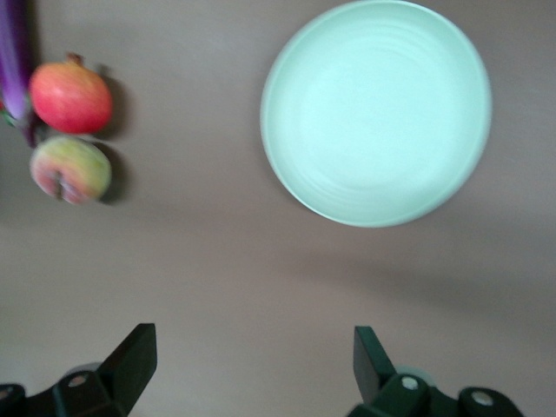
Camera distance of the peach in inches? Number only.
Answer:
14.9
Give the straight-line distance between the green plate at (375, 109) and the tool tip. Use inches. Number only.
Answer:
11.3
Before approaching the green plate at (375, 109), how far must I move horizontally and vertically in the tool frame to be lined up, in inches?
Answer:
4.6 right, 5.7 up
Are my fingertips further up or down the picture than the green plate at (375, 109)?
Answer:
down
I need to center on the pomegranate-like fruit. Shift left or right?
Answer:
left
